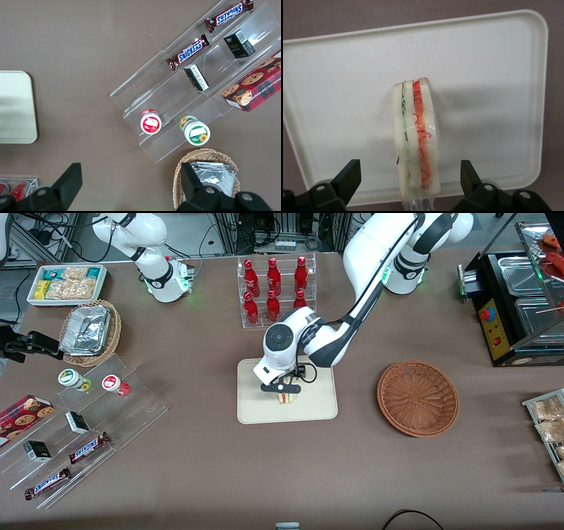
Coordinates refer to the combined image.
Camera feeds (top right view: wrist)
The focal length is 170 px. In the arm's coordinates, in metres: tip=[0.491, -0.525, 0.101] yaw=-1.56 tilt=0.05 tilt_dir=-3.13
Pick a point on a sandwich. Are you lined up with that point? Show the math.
Sandwich: pixel (415, 137)
Where the gripper would land: (413, 152)
Gap right in the image ~ 0.002 m
Gap up in the image ~ 0.013 m
Image right, in the arm's axes = (cos(yaw), sin(yaw)) = (cos(-1.56), sin(-1.56)) = (0.011, -1.000)
Image up, in the arm's axes = (-sin(yaw), cos(yaw)) = (1.000, 0.011)
Move = gap right * image right + gap up * image up = 0.002 * (0.011, -1.000) + 0.013 * (1.000, 0.011) = (0.013, -0.002) m
Target = tip + move = (0.491, -0.525) + (0.013, -0.002) = (0.504, -0.527) m
Length of the move = sqrt(0.013**2 + (-0.002)**2) = 0.013 m
Lined up (within 0.02 m)? 0.013 < 0.02, so yes
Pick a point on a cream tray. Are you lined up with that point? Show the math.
Cream tray: pixel (493, 66)
Where the gripper would land: (413, 152)
Gap right in the image ~ 0.111 m
Gap up in the image ~ 0.091 m
Image right, in the arm's axes = (cos(yaw), sin(yaw)) = (cos(-1.56), sin(-1.56)) = (0.011, -1.000)
Image up, in the arm's axes = (-sin(yaw), cos(yaw)) = (1.000, 0.011)
Move = gap right * image right + gap up * image up = 0.111 * (0.011, -1.000) + 0.091 * (1.000, 0.011) = (0.092, -0.110) m
Target = tip + move = (0.491, -0.525) + (0.092, -0.110) = (0.583, -0.635) m
Length of the move = sqrt(0.092**2 + (-0.110)**2) = 0.143 m
Lined up (within 0.02 m)? 0.143 >= 0.02, so no
